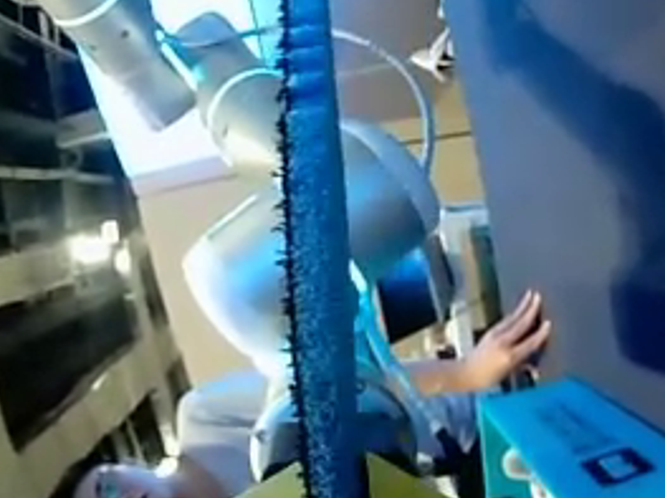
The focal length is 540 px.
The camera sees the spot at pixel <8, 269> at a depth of 399 cm.
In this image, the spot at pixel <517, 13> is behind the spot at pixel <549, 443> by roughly 13 cm.
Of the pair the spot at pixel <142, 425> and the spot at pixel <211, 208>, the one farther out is the spot at pixel <142, 425>.
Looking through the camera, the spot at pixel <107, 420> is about 487 cm away.
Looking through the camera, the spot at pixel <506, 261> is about 89 cm away.
